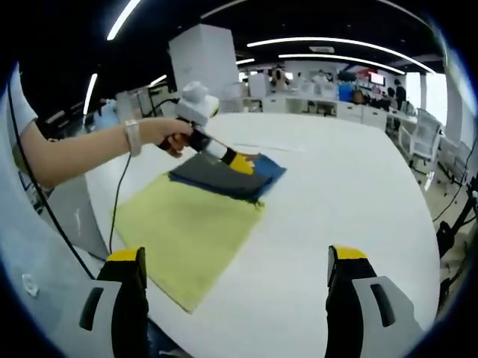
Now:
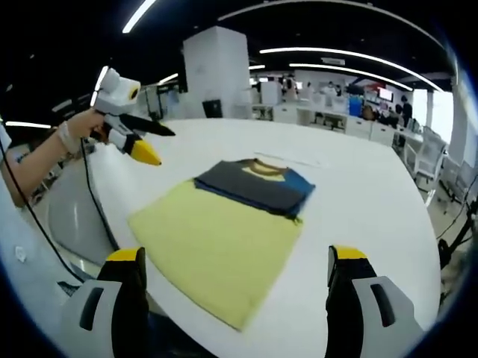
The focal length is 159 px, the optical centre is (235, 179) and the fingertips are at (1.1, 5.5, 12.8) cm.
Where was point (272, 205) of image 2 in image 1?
[235, 191]
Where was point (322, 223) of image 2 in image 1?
[287, 206]
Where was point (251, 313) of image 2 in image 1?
[200, 293]
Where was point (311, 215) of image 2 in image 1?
[277, 199]
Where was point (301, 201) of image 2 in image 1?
[266, 184]
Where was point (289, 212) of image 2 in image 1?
[251, 197]
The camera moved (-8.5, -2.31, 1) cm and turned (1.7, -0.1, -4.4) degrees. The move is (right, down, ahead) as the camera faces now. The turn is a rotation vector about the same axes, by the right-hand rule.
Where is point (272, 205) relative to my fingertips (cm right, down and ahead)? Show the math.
Same point in image 1: (235, 191)
Lens distortion: small
Without the rotation = (235, 191) rotated by (-1.7, 0.1, 4.4) degrees = (234, 196)
Shift in x = 234 - 272 = -38 px
Pixels from centre = 234 - 235 = -1 px
Depth = (focal length × move right - pixels from centre × move ahead) / shift = (159 × (-8.5) - (-1) × 1) / (-38) = (-1351.5 - (-1)) / (-38) = -1350.5 / (-38) = 35.5 cm
Right of the camera ≈ 8.4 cm
Down from the camera ≈ 5.9 cm
Offset = (right, down, depth) - fingertips = (8.4, 5.9, 35.5) - (1.1, 5.5, 12.8) = (7.3, 0.4, 22.7) cm
If I closed now, would that point be between the fingertips? no
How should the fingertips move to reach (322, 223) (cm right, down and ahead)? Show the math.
Same point in image 1: (287, 206)
Lens distortion: too large to triangulate
Depth ≈ 29.4 cm
Right of the camera ≈ 18.5 cm
Down from the camera ≈ 9.3 cm
Offset = (right, down, depth) - fingertips = (18.5, 9.3, 29.4) - (1.1, 5.5, 12.8) = (17.4, 3.8, 16.6) cm
If I closed now, would that point be between the fingertips? no
